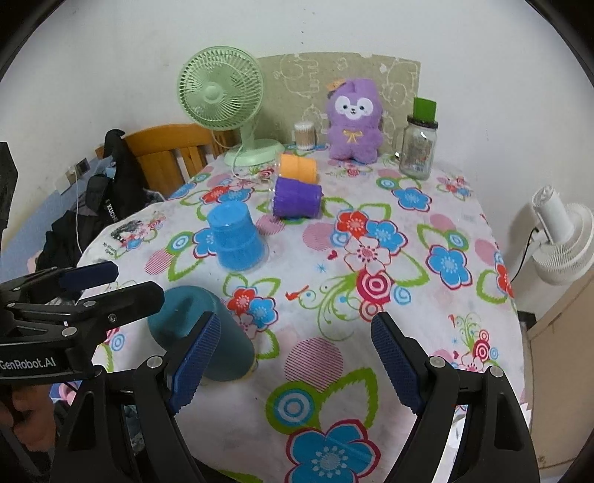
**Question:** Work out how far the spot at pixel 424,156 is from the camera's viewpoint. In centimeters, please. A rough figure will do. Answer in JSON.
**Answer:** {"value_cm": 40}

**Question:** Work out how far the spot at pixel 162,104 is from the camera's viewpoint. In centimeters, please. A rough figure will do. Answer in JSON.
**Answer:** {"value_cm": 62}

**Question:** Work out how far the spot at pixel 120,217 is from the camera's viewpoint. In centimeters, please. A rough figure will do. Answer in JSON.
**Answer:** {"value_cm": 78}

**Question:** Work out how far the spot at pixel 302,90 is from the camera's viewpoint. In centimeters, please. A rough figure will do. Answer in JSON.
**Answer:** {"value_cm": 51}

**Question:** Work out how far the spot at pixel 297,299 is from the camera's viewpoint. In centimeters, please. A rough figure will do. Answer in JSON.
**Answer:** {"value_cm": 27}

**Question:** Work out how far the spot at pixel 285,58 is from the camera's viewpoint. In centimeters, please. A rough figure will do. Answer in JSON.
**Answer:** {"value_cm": 45}

